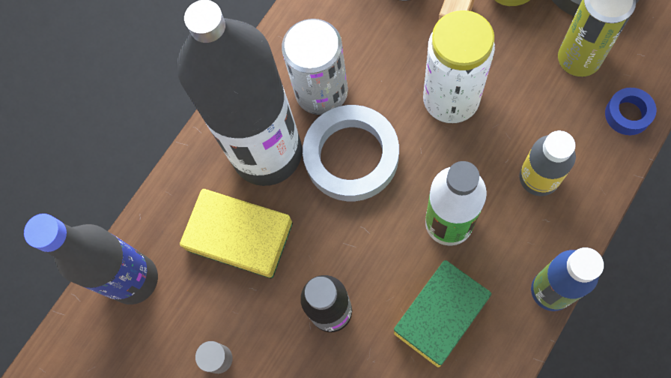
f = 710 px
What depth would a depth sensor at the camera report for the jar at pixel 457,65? Around 0.724 m.
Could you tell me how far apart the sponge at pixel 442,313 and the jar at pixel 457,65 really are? Around 0.261 m.
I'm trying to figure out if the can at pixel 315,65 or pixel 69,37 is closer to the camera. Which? The can at pixel 315,65.
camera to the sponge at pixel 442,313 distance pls Around 0.762 m.
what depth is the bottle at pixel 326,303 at Around 0.678 m.
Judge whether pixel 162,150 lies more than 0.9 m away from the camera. Yep.
